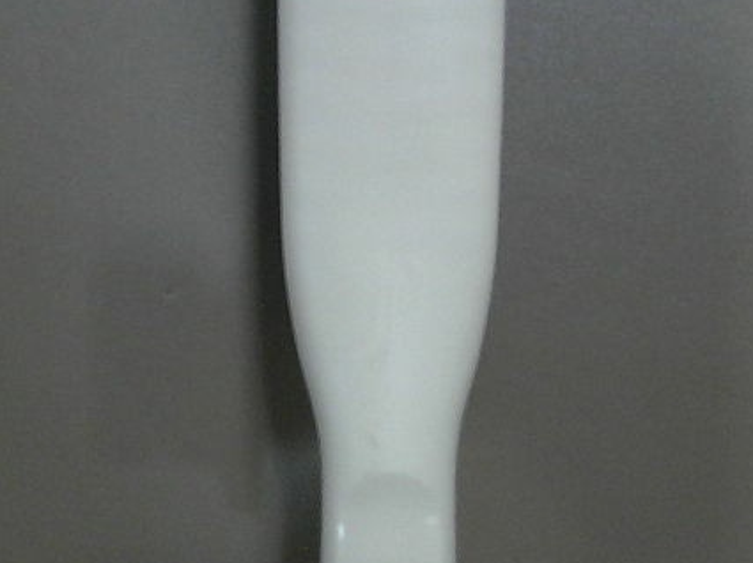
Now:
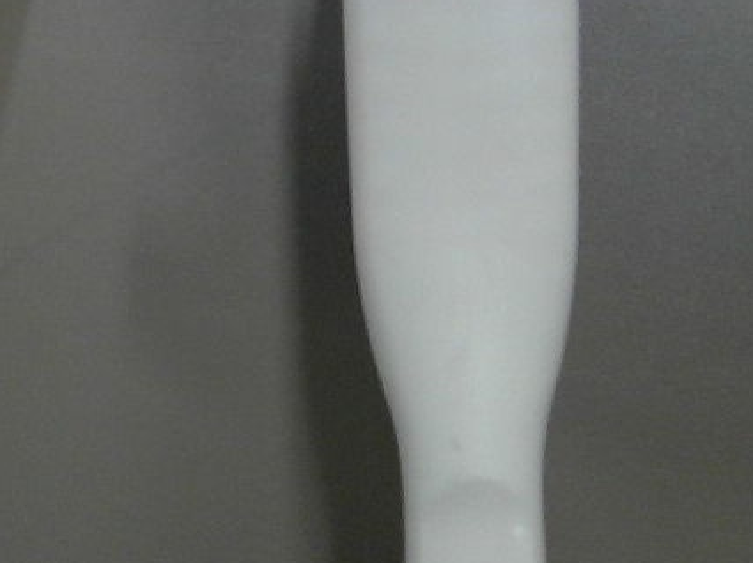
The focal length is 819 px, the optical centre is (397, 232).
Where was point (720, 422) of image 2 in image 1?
out of view
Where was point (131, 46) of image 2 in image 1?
out of view
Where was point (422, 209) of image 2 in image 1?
moved
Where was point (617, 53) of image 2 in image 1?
out of view
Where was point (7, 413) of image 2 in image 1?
out of view
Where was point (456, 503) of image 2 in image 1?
moved
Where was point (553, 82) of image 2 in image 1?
moved
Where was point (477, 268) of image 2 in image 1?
moved
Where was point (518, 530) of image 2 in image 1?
moved
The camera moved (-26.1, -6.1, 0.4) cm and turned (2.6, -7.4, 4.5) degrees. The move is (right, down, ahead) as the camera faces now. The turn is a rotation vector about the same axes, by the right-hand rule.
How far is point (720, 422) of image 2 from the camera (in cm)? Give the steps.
In image 1: out of view, so can't triangulate
Depth ≈ 21.8 cm
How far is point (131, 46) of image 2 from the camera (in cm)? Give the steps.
In image 1: out of view, so can't triangulate
Depth ≈ 23.2 cm
